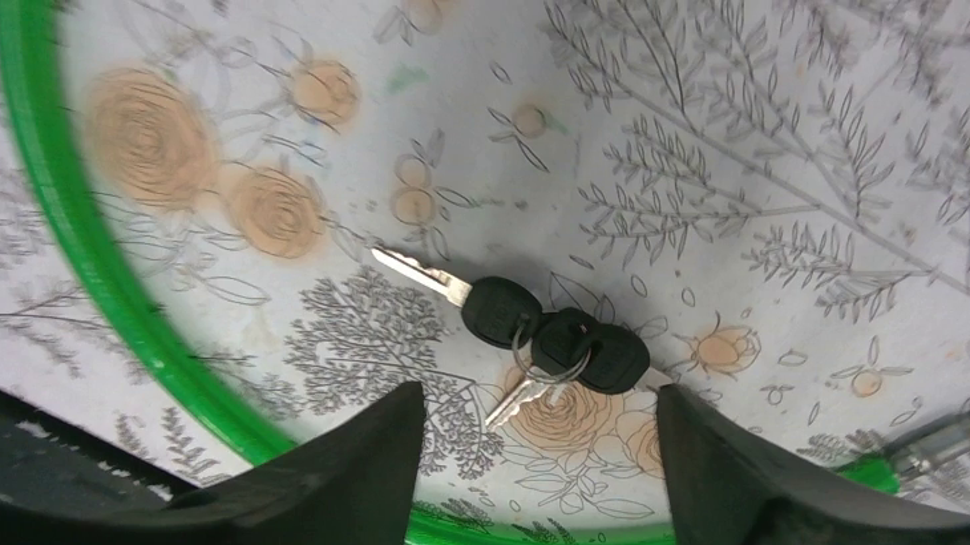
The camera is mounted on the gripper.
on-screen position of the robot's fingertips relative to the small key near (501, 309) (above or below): Below.
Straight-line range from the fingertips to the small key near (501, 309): 1.4 in.
